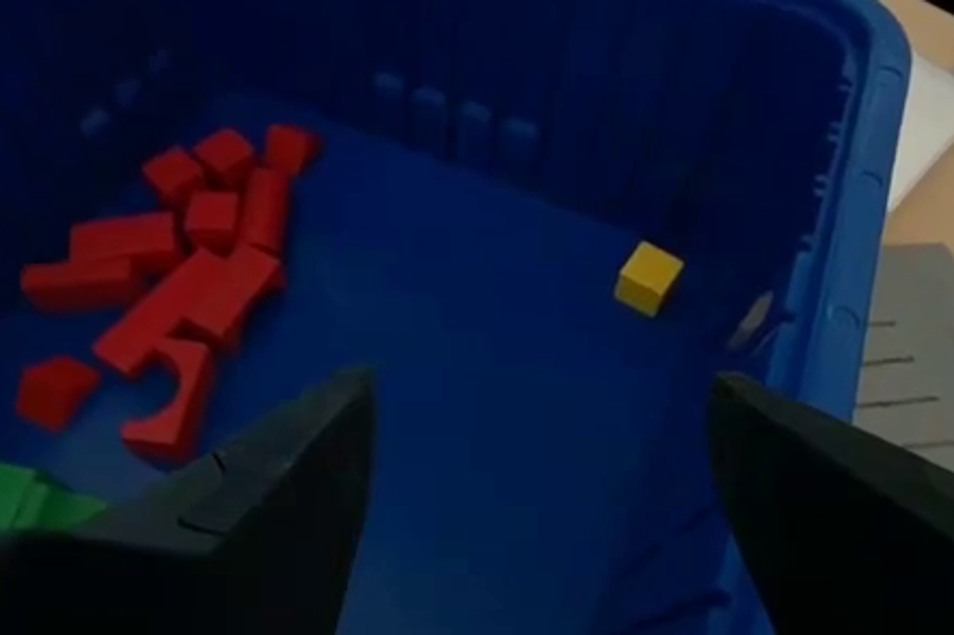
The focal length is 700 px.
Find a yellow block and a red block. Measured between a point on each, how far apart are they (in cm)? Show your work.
Yellow block: at (652, 268), depth ≈ 43.2 cm
Red block: at (59, 383), depth ≈ 38.5 cm
Difference across the image ≈ 34.8 cm
Depth difference = 43.2 - 38.5 = 4.7 cm
Total distance = sqrt(difference across the image^2 + depth difference^2) = sqrt(34.8^2 + 4.7^2) = 35.1 cm
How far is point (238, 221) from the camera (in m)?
0.446
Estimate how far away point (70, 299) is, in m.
0.421
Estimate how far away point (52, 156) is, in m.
0.439
